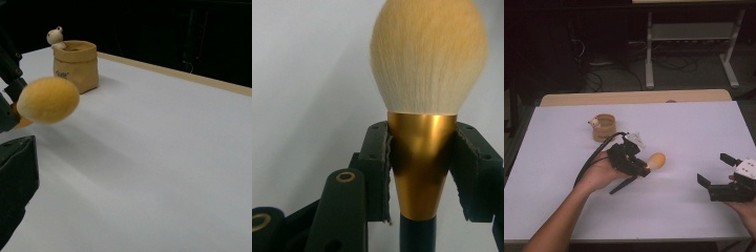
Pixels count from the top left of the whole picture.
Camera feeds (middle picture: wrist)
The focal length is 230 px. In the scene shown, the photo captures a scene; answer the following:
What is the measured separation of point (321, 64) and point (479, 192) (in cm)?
15.6

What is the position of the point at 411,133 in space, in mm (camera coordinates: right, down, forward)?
(12, 3, 81)

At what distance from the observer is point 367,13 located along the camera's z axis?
0.21 meters

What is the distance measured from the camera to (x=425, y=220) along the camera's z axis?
8.9 centimetres

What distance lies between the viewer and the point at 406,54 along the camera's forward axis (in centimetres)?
7.1

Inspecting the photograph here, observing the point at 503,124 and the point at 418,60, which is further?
the point at 503,124

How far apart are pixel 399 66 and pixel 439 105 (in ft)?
0.06

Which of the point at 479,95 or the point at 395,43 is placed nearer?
the point at 395,43

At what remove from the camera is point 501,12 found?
218 millimetres

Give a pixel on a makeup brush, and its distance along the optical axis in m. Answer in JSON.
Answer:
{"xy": [424, 79], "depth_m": 0.071}

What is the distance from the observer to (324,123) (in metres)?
0.17

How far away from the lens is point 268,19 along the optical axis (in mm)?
196

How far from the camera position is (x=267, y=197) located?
0.501ft

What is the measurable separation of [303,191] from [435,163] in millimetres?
104

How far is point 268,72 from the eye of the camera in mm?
181

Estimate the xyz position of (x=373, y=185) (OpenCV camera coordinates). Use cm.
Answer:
(-0.1, 1.9, 7.4)

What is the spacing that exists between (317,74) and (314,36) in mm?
36

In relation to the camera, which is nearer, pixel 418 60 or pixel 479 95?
pixel 418 60
